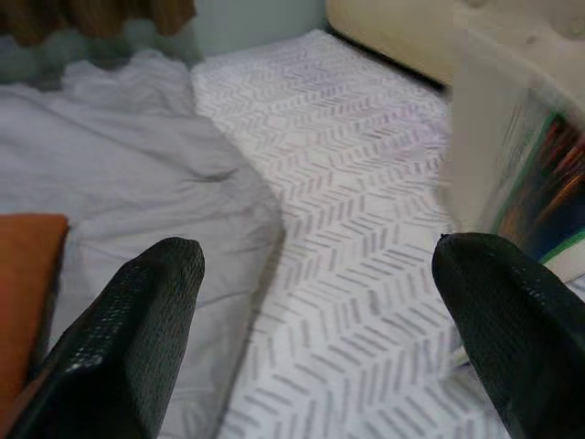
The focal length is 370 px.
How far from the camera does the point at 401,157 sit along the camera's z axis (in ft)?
1.930

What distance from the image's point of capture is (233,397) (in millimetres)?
336

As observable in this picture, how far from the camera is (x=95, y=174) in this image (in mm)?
562

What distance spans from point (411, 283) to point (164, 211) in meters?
0.332

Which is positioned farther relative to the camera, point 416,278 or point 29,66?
point 29,66

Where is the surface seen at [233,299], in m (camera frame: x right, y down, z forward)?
(-0.063, 0.080, 0.369)

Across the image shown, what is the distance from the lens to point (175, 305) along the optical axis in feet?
0.265

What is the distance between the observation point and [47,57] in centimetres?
81.7

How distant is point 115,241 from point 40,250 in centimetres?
8.0

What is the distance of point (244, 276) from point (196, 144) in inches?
11.05

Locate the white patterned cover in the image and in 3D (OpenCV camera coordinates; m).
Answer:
(347, 229), at (0.067, 0.013, 0.482)

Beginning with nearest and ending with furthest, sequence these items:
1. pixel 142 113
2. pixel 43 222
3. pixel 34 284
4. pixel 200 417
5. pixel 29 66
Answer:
pixel 200 417 < pixel 34 284 < pixel 43 222 < pixel 142 113 < pixel 29 66

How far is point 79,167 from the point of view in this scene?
0.574 meters

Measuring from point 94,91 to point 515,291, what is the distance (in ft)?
2.853

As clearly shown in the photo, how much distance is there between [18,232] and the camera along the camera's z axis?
0.404 metres

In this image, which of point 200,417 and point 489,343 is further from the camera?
point 200,417

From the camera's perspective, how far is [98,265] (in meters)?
0.436

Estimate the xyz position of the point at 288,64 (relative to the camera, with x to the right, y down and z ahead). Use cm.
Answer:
(-1.9, -36.4, 87.0)
